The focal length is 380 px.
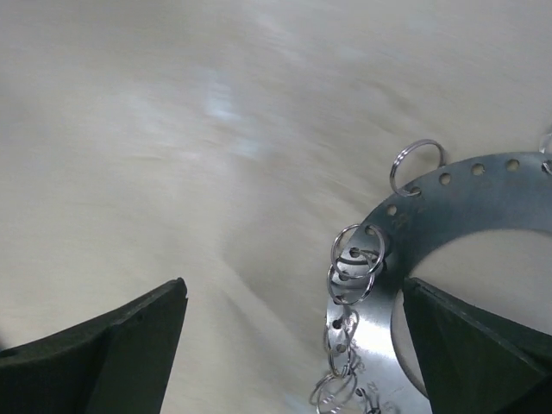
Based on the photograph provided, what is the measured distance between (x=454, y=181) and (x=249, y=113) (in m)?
0.085

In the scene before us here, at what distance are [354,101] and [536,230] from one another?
0.271 ft

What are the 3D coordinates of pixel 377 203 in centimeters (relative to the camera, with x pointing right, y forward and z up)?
(4.0, 14.7, 0.2)

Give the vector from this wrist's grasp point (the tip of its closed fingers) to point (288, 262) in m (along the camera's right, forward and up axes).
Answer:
(-0.002, 0.017, 0.004)

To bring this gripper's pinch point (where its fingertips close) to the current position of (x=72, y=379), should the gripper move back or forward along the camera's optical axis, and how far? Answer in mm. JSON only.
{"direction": "back", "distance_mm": 72}

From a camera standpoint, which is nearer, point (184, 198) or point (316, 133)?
point (316, 133)

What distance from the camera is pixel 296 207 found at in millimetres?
158

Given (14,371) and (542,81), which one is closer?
(14,371)

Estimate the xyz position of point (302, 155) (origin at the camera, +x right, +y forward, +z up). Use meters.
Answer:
(0.011, 0.153, 0.021)

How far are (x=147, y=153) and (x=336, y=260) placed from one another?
3.88 inches

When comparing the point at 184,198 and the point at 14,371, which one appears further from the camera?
the point at 184,198

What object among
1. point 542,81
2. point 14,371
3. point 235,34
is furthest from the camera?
point 235,34

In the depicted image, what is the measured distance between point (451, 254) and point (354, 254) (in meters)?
0.038

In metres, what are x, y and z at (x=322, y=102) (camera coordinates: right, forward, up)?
(0.018, 0.146, 0.041)

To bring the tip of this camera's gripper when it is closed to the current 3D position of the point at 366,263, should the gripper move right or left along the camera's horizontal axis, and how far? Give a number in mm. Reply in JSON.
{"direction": "right", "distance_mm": 30}

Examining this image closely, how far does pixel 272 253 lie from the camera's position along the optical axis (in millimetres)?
166

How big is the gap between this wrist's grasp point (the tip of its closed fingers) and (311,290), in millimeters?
20

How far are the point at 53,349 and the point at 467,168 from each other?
0.136 metres

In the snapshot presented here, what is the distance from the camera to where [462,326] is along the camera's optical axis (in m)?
0.092

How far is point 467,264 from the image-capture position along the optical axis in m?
0.141

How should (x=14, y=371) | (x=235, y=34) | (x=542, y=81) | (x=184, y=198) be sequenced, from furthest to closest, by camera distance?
(x=184, y=198), (x=235, y=34), (x=542, y=81), (x=14, y=371)

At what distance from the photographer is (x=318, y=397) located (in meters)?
0.174

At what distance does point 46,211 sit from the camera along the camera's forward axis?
0.666 ft

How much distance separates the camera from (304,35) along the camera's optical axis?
14.3 cm

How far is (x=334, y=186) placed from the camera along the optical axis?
151mm

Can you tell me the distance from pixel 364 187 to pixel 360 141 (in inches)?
0.71

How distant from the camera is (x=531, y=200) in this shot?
12.9cm
